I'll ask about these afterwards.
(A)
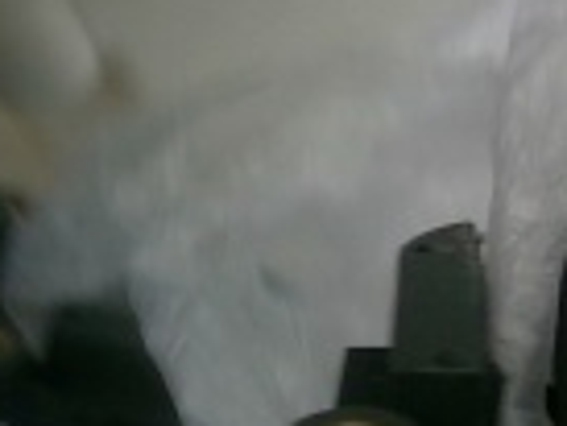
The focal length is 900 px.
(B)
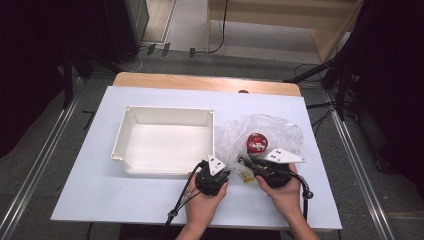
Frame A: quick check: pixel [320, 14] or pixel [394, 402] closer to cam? pixel [394, 402]
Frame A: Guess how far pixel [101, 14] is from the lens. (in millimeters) approx. 164mm
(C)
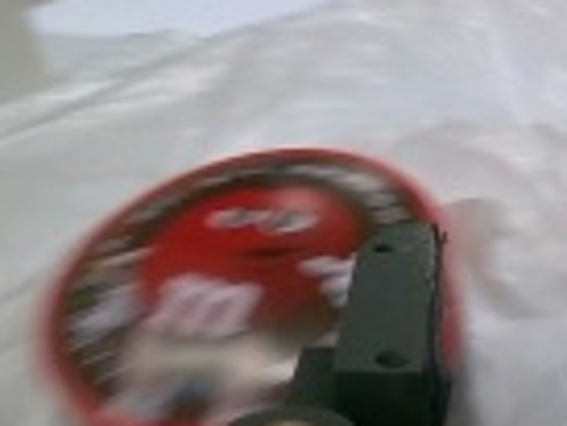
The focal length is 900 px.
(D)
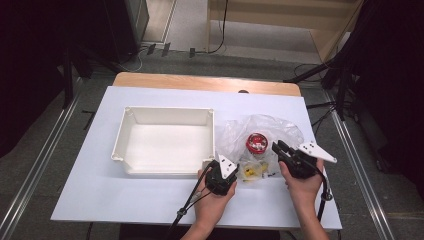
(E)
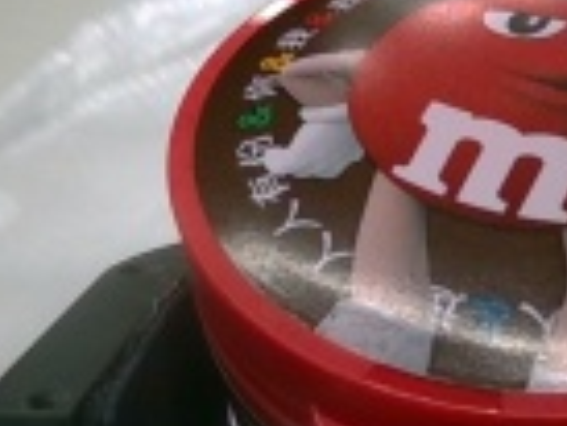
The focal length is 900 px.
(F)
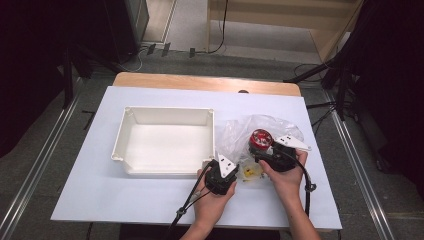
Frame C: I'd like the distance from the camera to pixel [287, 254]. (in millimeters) approx. 131mm
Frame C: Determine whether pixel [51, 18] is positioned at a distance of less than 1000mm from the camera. yes
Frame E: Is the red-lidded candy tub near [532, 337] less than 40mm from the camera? no
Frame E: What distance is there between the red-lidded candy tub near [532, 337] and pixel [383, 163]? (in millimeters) approx. 22mm
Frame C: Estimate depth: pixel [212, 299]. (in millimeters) approx. 131mm
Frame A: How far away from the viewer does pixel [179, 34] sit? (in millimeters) approx. 179mm
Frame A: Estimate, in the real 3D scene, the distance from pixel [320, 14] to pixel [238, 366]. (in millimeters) approx. 103mm
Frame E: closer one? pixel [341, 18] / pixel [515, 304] pixel [515, 304]
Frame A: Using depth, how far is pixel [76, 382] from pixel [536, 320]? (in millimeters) approx. 74mm
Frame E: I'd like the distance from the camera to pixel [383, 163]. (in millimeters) approx. 77mm
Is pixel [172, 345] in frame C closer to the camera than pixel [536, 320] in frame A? no
